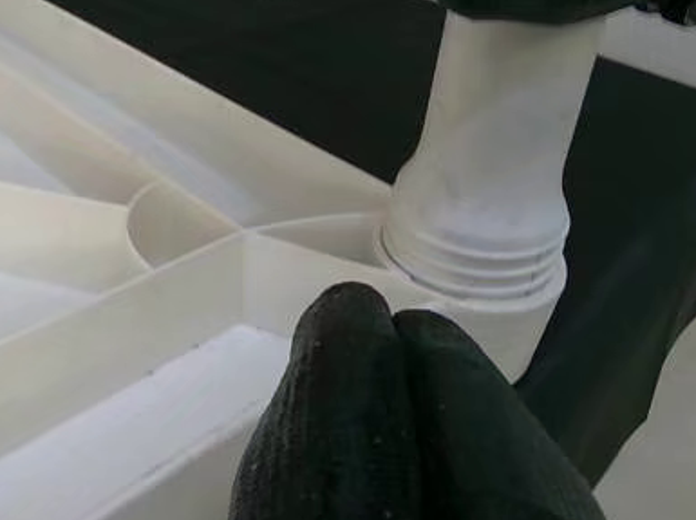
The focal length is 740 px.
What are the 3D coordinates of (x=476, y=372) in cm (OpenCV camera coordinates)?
(1.3, 1.2, 7.6)

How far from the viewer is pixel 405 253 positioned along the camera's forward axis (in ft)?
0.665

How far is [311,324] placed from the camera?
0.286 ft

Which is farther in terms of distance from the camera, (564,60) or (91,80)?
(91,80)

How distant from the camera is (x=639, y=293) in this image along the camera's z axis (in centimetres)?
30.6

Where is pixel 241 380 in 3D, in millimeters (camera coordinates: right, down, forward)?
(-28, 32, 198)

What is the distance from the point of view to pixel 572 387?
0.252m

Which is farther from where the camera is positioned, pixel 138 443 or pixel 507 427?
pixel 138 443

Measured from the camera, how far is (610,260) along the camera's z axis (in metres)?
0.310

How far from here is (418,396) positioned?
0.243 feet

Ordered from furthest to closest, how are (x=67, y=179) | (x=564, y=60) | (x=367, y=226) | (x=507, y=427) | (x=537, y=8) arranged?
(x=67, y=179) > (x=367, y=226) > (x=564, y=60) > (x=537, y=8) > (x=507, y=427)

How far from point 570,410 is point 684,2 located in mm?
142

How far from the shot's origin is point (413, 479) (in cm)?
6.5

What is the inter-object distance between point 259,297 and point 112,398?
49 mm

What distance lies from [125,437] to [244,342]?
0.045 metres

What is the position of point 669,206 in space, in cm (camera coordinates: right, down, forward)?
(15.8, -2.6, 35.9)

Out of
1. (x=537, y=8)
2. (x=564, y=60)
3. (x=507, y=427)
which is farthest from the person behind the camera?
(x=564, y=60)

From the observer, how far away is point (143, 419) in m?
0.183

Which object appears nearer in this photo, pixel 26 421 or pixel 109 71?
pixel 26 421

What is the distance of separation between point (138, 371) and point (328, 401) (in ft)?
0.448

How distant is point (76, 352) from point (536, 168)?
0.405 ft

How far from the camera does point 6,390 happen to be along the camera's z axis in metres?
0.168

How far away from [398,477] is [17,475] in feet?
0.432
